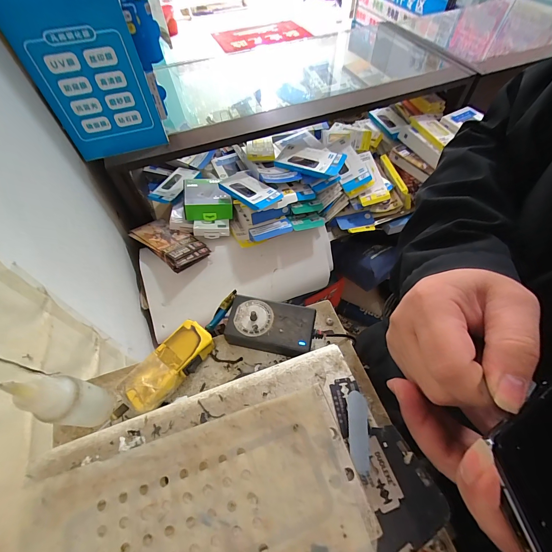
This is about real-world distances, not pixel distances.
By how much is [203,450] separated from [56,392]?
14.0 centimetres

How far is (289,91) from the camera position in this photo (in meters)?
1.193

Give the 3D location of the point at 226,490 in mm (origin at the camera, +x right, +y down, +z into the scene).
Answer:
(-25, 108, 144)

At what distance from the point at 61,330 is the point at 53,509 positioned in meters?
0.357

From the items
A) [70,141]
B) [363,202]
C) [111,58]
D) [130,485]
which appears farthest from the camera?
[363,202]

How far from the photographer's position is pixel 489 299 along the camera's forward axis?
168mm

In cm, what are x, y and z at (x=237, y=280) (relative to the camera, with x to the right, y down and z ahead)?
(-11.9, 1.4, 87.4)

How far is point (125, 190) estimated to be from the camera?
2.605 feet

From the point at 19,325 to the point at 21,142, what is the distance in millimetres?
384

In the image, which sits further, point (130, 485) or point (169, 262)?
point (169, 262)

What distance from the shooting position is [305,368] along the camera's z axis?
0.742 feet

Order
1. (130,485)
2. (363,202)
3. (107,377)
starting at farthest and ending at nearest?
(363,202) > (107,377) > (130,485)

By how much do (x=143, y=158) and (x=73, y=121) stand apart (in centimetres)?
15.7

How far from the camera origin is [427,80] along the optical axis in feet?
3.154

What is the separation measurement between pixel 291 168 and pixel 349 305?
781mm

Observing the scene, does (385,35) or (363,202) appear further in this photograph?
(385,35)

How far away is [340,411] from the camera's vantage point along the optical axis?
0.689 ft

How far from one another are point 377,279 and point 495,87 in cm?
80.6

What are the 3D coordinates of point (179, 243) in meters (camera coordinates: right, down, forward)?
(-0.280, -0.093, 0.825)

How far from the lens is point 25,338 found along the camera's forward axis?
0.352m

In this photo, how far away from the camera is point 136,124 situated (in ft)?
2.317

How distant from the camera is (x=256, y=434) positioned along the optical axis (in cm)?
15.7

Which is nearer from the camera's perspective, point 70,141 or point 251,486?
point 251,486
